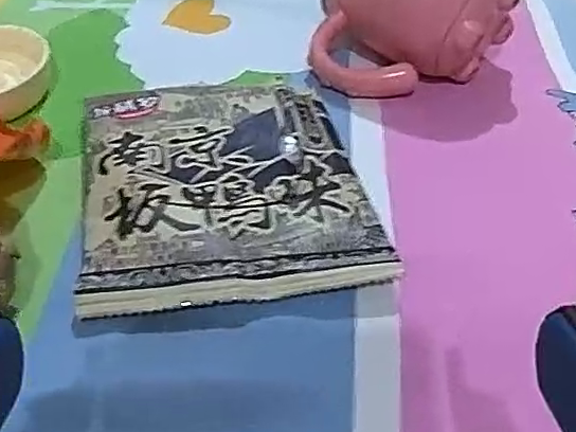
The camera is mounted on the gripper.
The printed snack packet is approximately 9.3 centimetres in width.
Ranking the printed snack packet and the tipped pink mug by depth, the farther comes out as the tipped pink mug.
